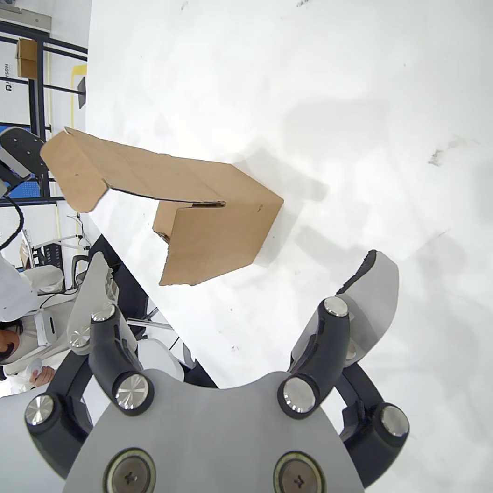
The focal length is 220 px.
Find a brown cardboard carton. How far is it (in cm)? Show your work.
Location: (25, 46)
Endpoints: (26, 38), (26, 78)
Span in pixels = 78 − 38 = 40 px
Actual span ≈ 17.5 cm
Distance = focal length × actual span ÷ span in pixels = 220 × 17.5 ÷ 40 = 96.2 cm
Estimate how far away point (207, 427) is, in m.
0.052
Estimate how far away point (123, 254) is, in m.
0.533
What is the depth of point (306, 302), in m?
0.210
